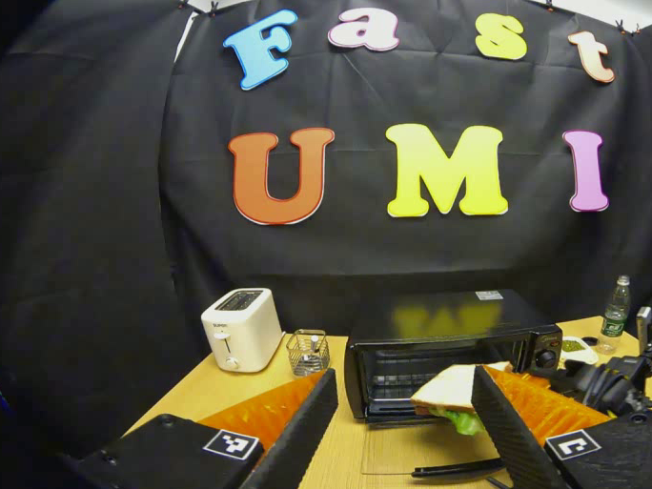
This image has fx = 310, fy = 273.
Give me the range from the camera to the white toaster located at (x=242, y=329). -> The white toaster located at (x=242, y=329) sits about 567 millimetres away.
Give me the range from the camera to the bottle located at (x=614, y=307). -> The bottle located at (x=614, y=307) sits about 400 millimetres away.
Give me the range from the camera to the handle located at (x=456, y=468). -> The handle located at (x=456, y=468) sits about 276 millimetres away.
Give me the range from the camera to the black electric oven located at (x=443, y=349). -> The black electric oven located at (x=443, y=349) sits about 354 millimetres away.
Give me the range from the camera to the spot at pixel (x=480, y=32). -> The spot at pixel (x=480, y=32) sits about 621 millimetres away.
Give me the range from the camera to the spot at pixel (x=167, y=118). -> The spot at pixel (x=167, y=118) sits about 802 millimetres away.
